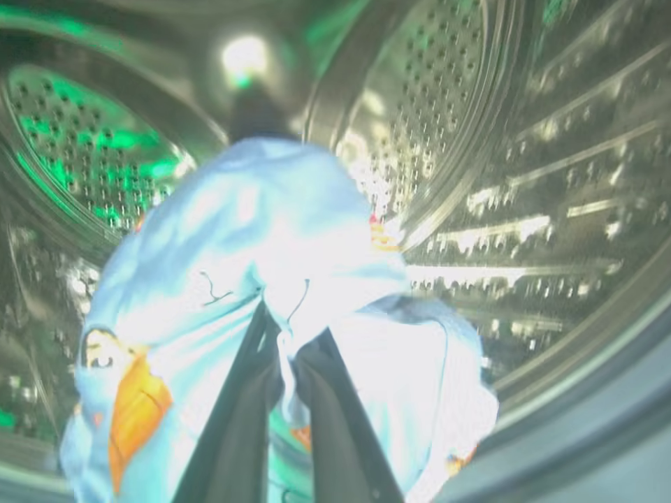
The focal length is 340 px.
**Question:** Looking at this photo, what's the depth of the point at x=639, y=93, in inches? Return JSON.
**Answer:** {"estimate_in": 10.3}

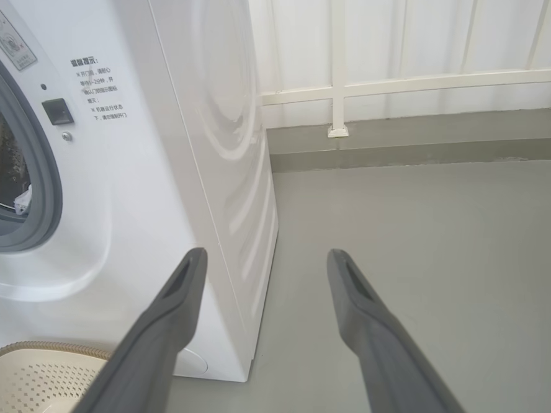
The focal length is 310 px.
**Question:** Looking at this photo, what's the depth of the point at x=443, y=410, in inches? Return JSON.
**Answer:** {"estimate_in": 2.2}

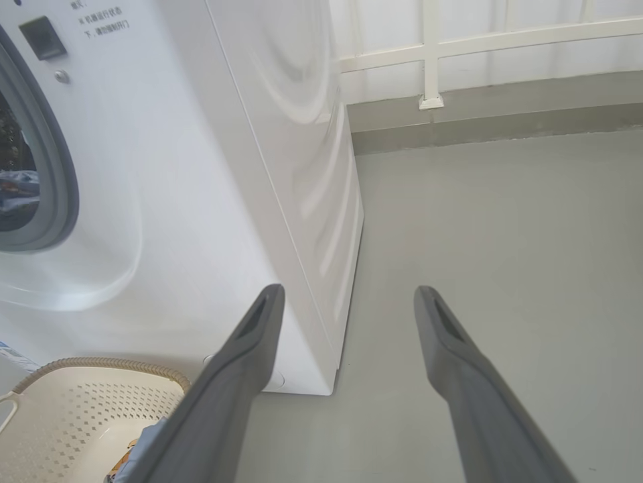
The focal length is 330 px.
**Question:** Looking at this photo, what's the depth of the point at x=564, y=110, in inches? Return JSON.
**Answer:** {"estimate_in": 34.6}

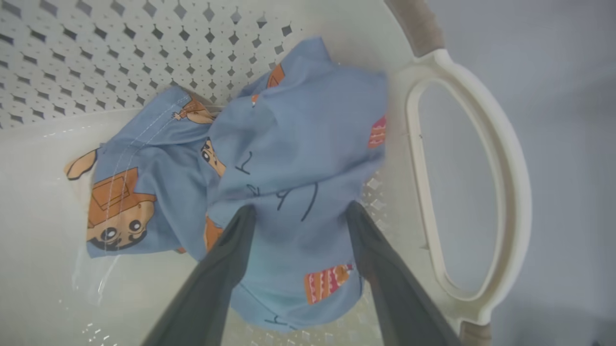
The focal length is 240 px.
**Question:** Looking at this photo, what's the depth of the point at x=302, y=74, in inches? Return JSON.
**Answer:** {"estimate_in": 3.9}

